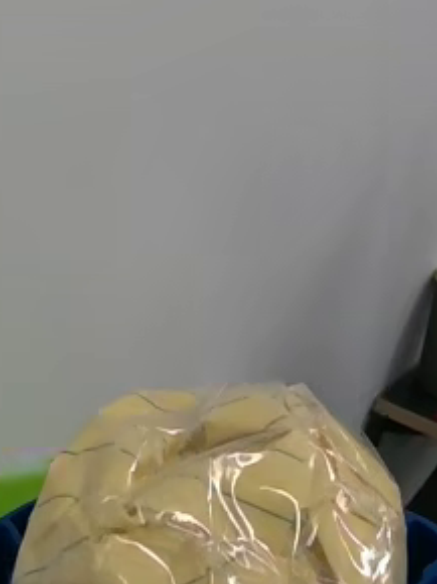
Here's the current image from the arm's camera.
The spot at (244, 278) is how far from the camera? Reply in plain English.
Answer: The spot at (244, 278) lies at roughly 31.6 inches from the camera.
distance from the spot at (359, 387) to the spot at (357, 119)? Reply in plain English.
Answer: A string stretched from the spot at (359, 387) to the spot at (357, 119) would measure 22.8 inches.
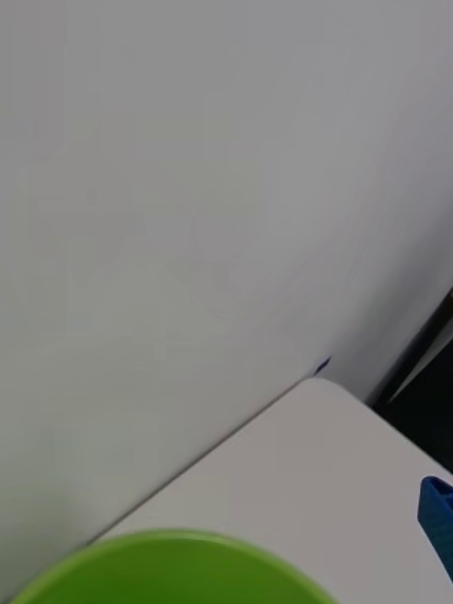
The spot at (157, 558) is how far from the camera? Reply in plain English.
Answer: The spot at (157, 558) lies at roughly 9.3 inches from the camera.
distance from the spot at (271, 234) to the spot at (268, 49)? Reply in plain English.
Answer: A string stretched from the spot at (271, 234) to the spot at (268, 49) would measure 5.2 inches.
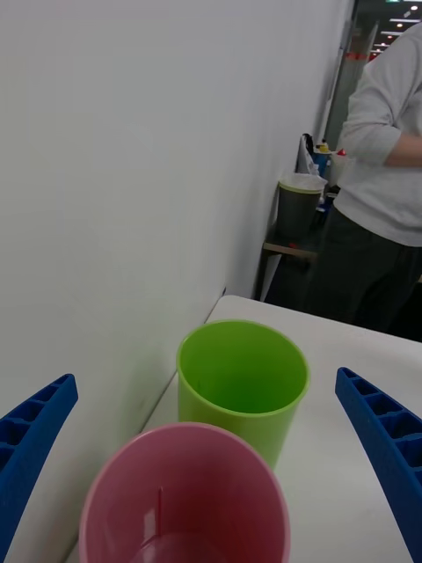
The green bin at (242, 386) is how far from the camera? Reply in plain English.
Answer: The green bin at (242, 386) lies at roughly 21.3 inches from the camera.
distance from the green bin at (242, 386) to the pink bin at (189, 501)? Reply in plain English.
Answer: A string stretched from the green bin at (242, 386) to the pink bin at (189, 501) would measure 7.4 inches.
